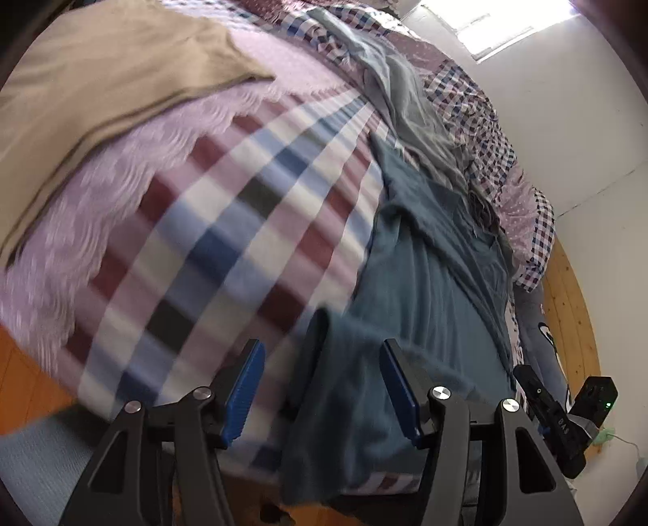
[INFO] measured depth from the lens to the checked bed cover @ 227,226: 5.2 inches
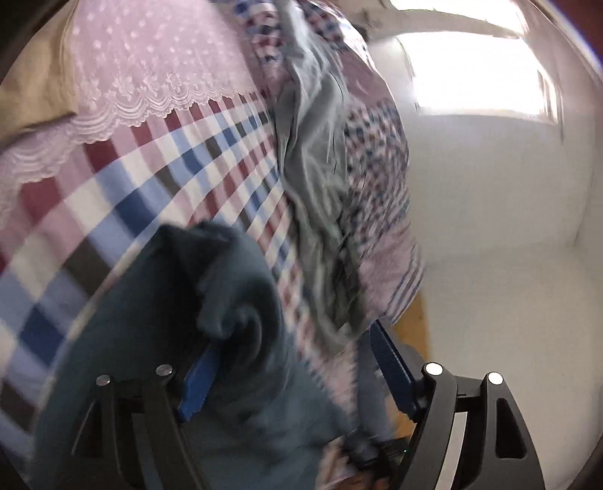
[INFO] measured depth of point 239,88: 11.5 inches
